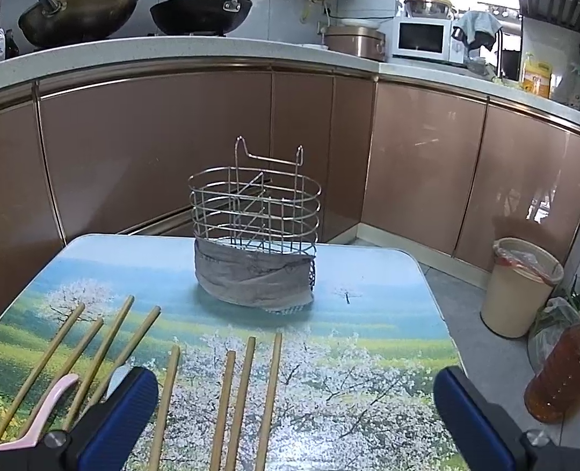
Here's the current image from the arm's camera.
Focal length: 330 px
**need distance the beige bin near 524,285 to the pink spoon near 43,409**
112.9 cm

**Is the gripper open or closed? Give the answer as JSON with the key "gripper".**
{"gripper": "open"}

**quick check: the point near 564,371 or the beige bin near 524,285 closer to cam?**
the point near 564,371

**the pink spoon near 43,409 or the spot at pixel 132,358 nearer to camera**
the pink spoon near 43,409

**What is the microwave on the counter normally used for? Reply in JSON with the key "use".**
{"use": "heating food"}

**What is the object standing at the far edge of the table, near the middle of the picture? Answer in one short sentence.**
It is a metal wire basket with a grey band around its lower part.

